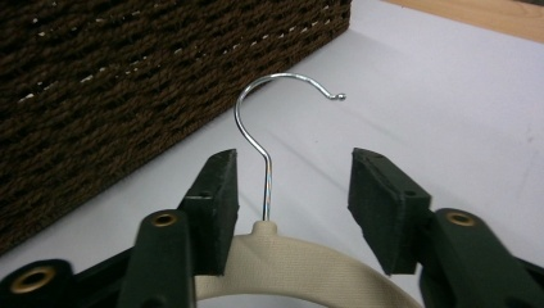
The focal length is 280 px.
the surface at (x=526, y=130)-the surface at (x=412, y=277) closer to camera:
The surface at (x=412, y=277).
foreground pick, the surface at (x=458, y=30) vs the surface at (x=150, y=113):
The surface at (x=150, y=113).
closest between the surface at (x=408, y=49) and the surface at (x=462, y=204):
The surface at (x=462, y=204).
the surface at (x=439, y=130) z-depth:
18 cm.
